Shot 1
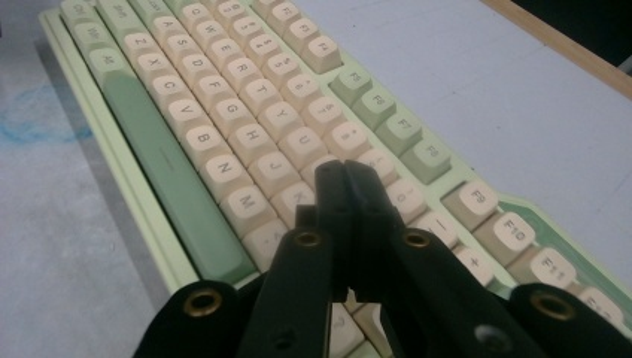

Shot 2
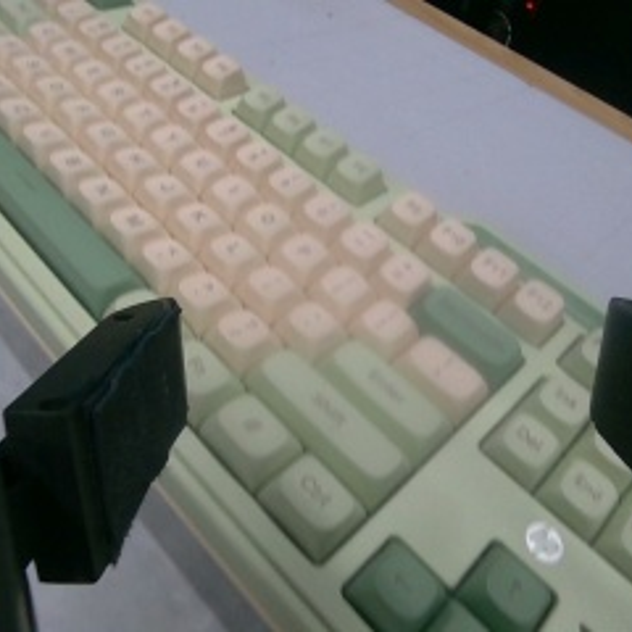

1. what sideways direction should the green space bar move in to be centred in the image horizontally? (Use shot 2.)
Right.
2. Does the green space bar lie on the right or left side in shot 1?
Left.
